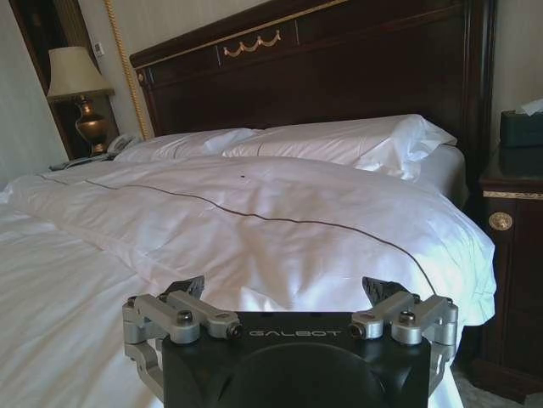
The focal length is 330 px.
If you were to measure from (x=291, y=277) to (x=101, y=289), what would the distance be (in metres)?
0.32

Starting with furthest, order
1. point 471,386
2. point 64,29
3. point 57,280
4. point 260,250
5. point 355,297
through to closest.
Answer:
point 64,29, point 471,386, point 57,280, point 260,250, point 355,297

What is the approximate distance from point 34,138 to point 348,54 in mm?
3246

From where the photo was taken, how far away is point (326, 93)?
140.7 centimetres

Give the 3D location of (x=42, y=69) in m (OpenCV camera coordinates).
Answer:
(-2.150, -1.318, 3.143)

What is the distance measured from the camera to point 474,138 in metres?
1.11

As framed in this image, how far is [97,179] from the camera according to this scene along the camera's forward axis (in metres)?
1.07

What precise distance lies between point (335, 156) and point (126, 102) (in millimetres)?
2001

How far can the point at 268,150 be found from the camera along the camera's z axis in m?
1.14

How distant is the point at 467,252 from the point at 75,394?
55.1 centimetres

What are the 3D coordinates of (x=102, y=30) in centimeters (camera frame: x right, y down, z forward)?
(-115.7, -123.7, 229.9)

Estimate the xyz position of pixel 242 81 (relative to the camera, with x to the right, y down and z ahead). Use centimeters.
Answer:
(-12.7, -63.0, 165.9)

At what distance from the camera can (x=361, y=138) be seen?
3.189ft

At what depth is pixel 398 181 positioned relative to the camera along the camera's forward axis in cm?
64.7

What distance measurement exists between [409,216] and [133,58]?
214.5cm

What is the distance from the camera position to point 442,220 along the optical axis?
0.53 meters

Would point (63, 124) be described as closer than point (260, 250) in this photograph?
No

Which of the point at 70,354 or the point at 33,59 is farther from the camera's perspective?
the point at 33,59

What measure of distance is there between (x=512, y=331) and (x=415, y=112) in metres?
0.78

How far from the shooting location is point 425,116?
47.18 inches

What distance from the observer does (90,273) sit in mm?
571

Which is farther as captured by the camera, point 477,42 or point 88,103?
point 88,103

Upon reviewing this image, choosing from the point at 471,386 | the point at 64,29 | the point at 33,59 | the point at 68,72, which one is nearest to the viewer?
the point at 471,386
